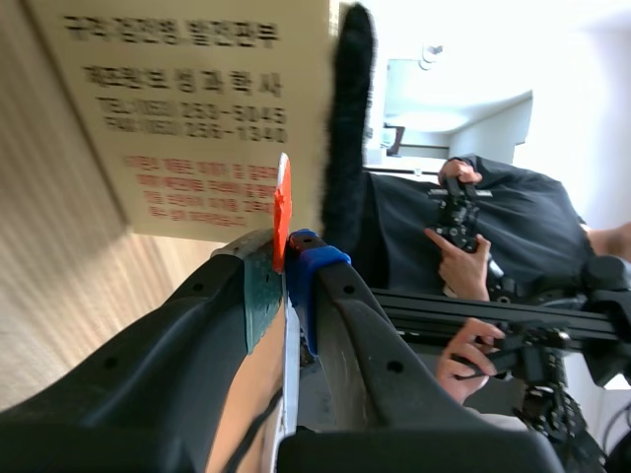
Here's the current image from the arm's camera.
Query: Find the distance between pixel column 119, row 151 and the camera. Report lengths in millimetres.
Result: Close to 154 mm.
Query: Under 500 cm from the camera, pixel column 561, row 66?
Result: Yes
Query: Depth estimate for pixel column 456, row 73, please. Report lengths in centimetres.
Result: About 241.1 cm.
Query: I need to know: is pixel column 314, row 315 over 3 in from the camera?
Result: Yes
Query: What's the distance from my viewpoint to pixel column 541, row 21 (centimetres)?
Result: Estimated at 215.1 cm.
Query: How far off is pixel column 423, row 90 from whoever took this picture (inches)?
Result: It's 105.5 in away.
